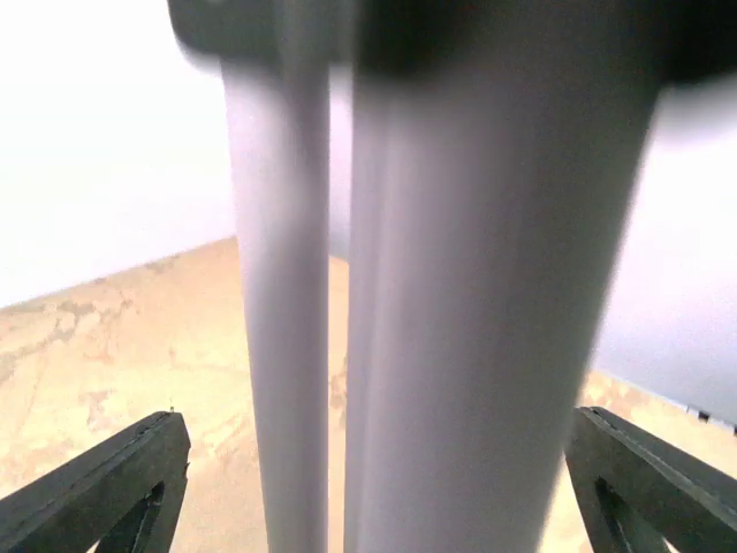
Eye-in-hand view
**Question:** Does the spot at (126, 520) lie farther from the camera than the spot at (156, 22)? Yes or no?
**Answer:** No.

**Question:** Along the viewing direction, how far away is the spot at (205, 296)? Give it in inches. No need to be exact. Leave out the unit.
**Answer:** 23

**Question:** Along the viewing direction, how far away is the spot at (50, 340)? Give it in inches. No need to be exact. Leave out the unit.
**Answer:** 19

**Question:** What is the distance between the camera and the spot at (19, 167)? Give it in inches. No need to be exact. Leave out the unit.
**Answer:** 19

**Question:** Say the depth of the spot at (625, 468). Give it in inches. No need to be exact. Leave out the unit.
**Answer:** 3

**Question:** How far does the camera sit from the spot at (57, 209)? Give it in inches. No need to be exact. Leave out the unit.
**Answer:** 21

